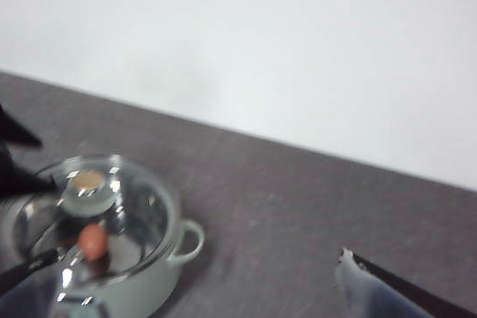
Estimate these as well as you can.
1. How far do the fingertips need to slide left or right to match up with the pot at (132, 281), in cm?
left: 8.1 centimetres
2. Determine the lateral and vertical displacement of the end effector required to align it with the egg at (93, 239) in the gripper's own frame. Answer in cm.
left: 14.5 centimetres, then down: 19.5 centimetres
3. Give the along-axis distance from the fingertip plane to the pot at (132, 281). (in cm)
28.6 centimetres
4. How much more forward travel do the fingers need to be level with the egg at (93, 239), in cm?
35.9 centimetres
